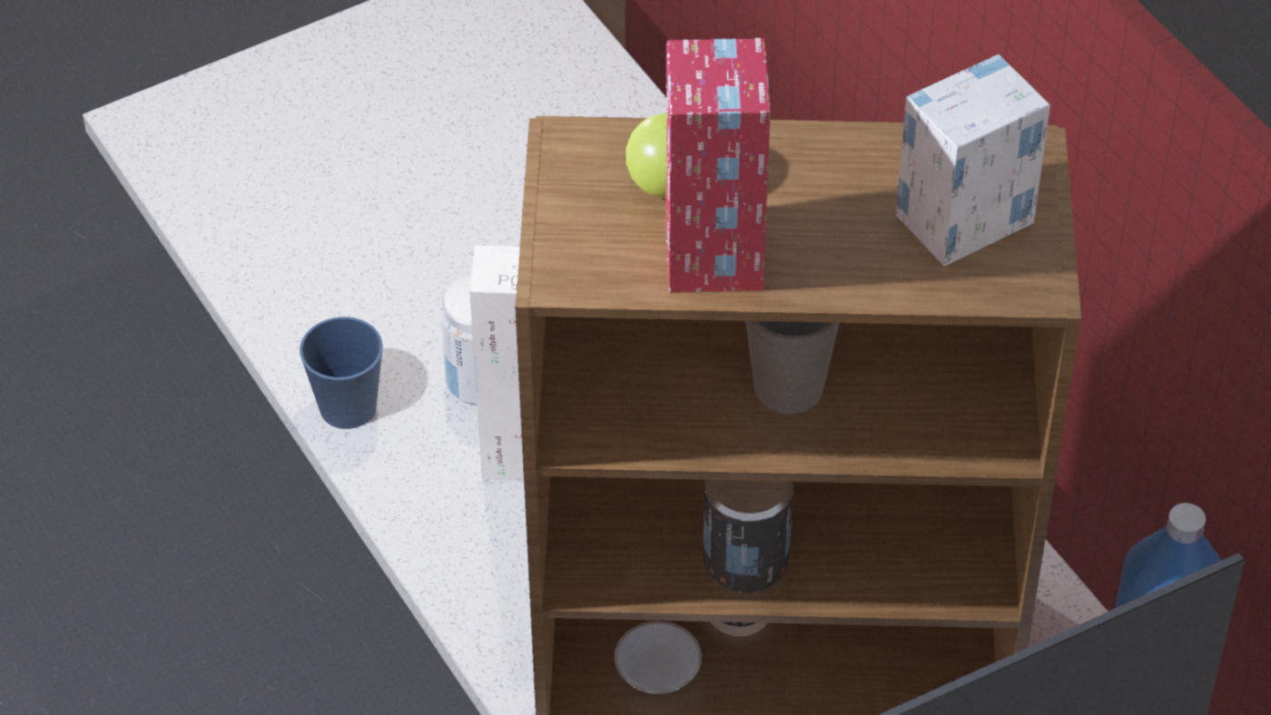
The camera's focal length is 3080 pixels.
dist the cup at column 343, row 369 to the box at column 716, row 164 = 0.89 m.
dist the can at column 747, row 533 to the spot at pixel column 413, row 585 = 0.45 m.
dist the bowl at column 657, row 657 to the spot at pixel column 870, row 690 = 0.20 m.
dist the spot at pixel column 122, row 667 to the spot at pixel column 514, row 220 = 0.81 m.
dist the spot at pixel column 868, row 379 to the spot at pixel column 505, row 426 = 0.50 m.
